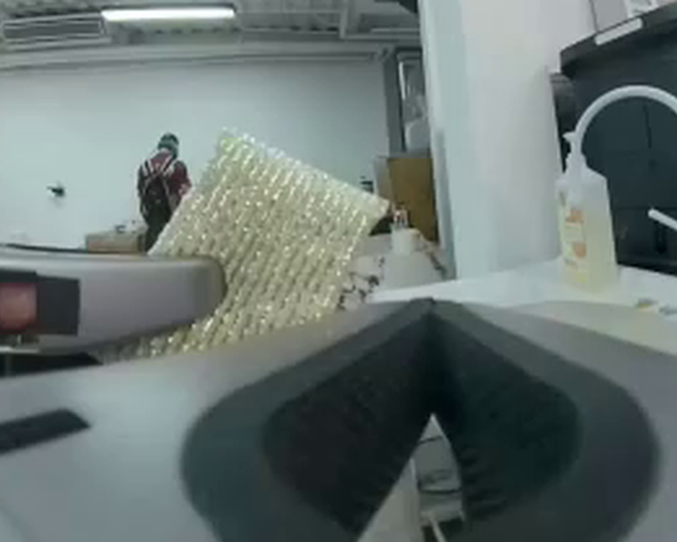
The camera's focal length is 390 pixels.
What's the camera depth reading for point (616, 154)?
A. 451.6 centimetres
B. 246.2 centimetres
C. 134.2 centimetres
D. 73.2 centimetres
D.
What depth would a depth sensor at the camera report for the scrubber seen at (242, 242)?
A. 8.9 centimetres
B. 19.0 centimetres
B.
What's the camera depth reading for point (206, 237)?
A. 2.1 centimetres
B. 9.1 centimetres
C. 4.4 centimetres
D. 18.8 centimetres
D.
